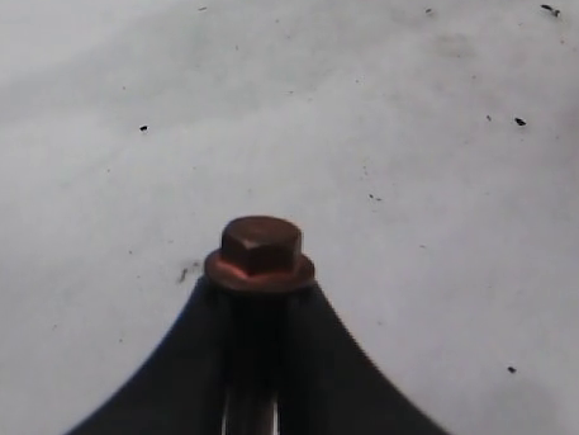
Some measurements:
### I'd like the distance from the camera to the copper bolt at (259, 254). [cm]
I'd say 10.3 centimetres.

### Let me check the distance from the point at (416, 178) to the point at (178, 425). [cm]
Approximately 20.0 centimetres.

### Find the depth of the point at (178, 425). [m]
Somewhere near 0.071 metres.

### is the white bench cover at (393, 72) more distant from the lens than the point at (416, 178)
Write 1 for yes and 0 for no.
1

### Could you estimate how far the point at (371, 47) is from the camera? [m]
0.309 metres.

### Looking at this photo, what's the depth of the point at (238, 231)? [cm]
10.7 centimetres, roughly.

